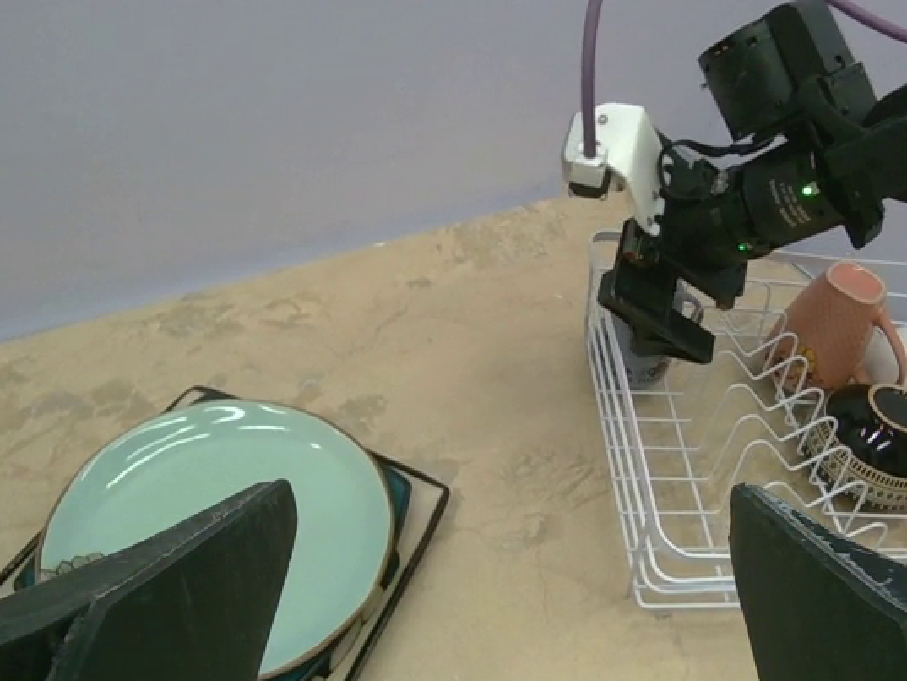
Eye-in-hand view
Question: Which way to the round teal plate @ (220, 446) from the tool tip, left or right?
Answer: left

Question: How far in the gripper's pointing direction does the round teal plate lie beyond the fingertips? Give it in centimeters.
Answer: 20.7 cm

